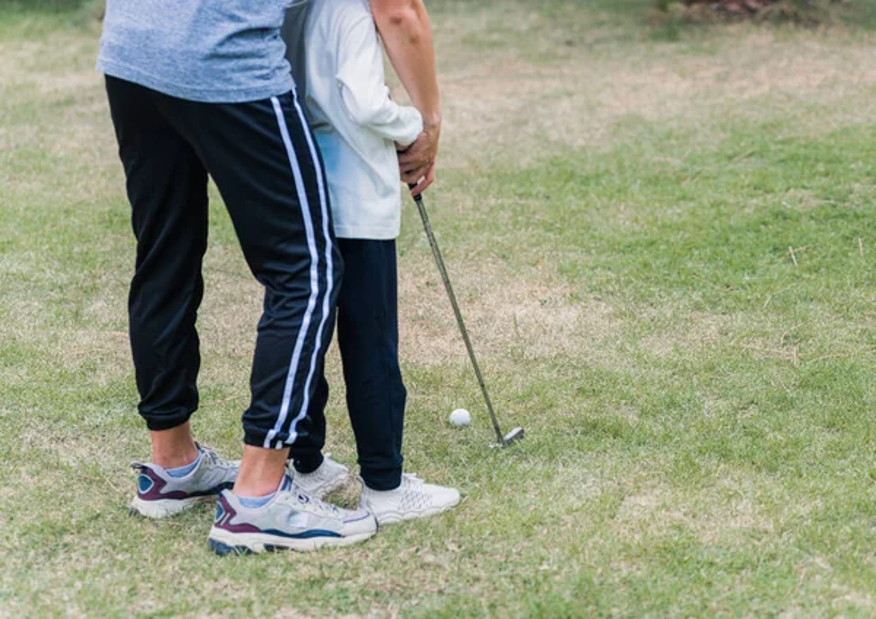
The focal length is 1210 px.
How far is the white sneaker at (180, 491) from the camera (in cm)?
307.0
